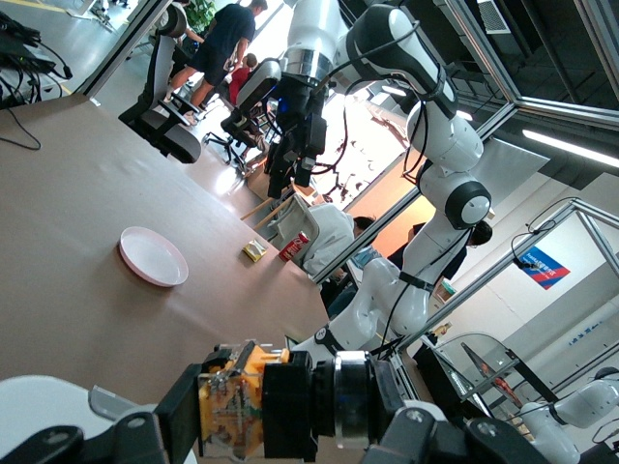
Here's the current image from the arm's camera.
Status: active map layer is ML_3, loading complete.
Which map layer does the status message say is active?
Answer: The active map layer is ML_3.
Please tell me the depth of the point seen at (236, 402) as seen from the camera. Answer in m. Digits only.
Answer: 0.134
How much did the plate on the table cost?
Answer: The photo can't tell us what the plate cost.
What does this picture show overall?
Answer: It shows a tilted view of a lab or workshop with a table holding a few items, a white robot arm, metal framing and some people in the background.
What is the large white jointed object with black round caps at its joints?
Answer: It is a robot arm.
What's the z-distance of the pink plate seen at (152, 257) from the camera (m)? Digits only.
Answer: 0.941
